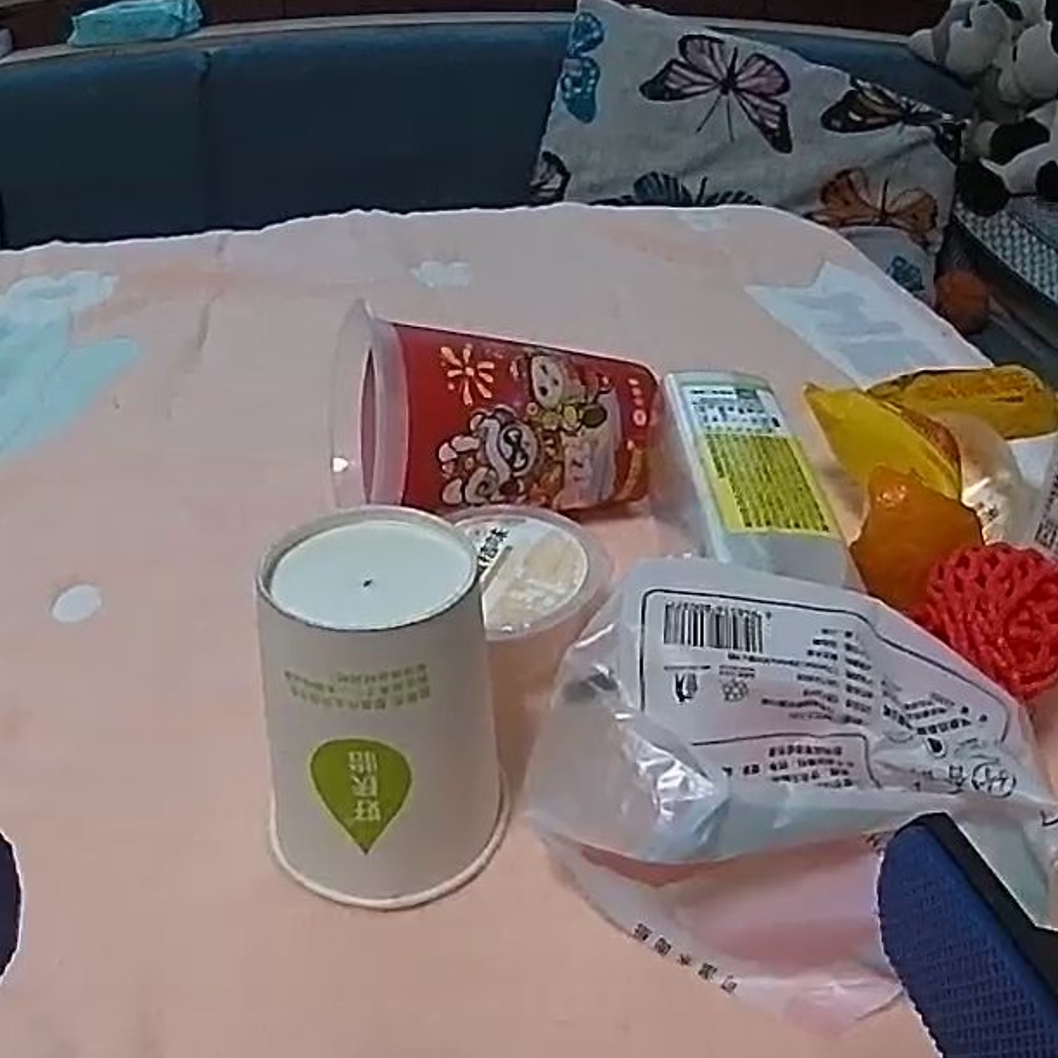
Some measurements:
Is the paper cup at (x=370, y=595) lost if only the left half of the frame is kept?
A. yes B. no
B.

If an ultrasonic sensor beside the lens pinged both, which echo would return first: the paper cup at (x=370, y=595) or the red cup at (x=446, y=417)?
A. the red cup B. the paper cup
B.

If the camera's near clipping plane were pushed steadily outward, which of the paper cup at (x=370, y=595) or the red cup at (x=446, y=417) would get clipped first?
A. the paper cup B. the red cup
A.

